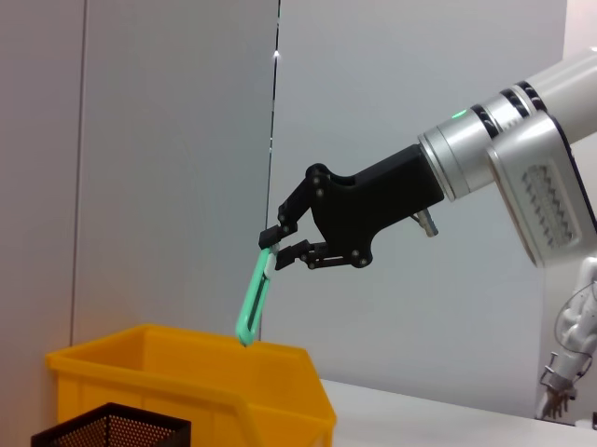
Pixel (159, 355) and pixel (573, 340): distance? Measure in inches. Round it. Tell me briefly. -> Somewhere around 63 in.
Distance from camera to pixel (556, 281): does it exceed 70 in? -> Yes
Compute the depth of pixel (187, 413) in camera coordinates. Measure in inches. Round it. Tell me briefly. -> It's 17 in away.
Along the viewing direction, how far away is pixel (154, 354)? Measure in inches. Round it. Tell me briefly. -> Depth: 23 in.
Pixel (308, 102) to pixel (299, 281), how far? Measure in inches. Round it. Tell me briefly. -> About 11 in apart.
